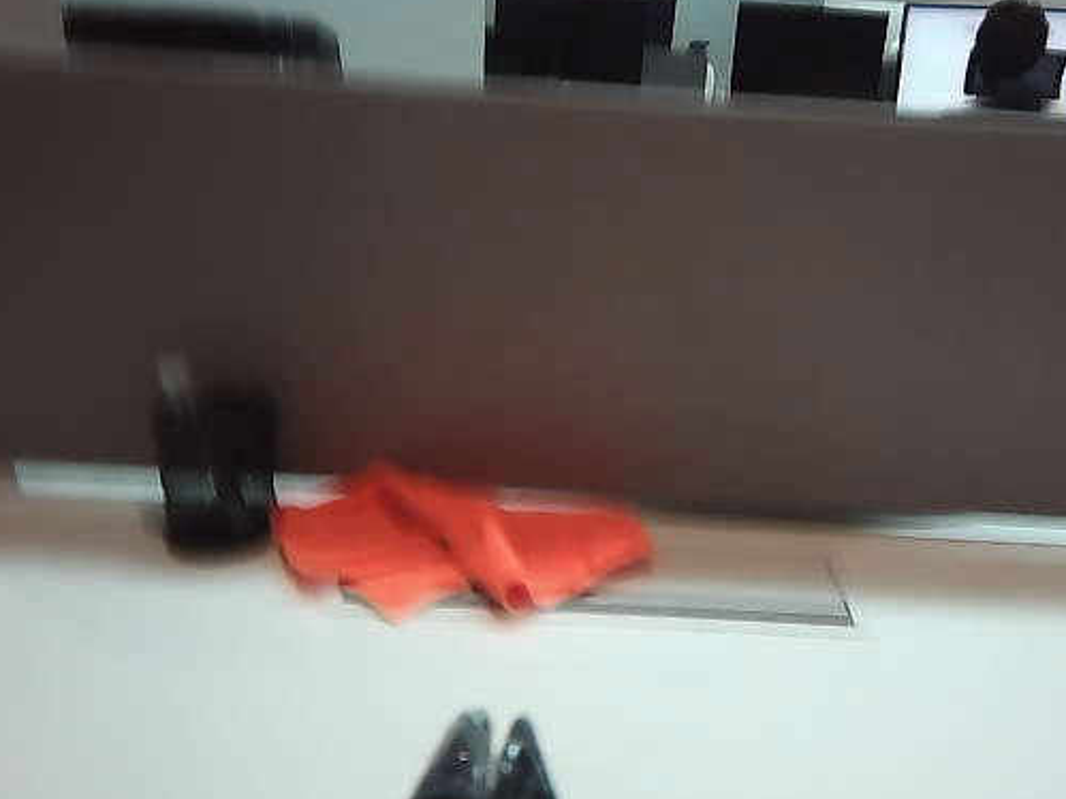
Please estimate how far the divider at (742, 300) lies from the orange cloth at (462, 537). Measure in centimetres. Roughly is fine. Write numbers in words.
Twenty-eight centimetres
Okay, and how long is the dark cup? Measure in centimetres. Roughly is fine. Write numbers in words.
Twelve centimetres
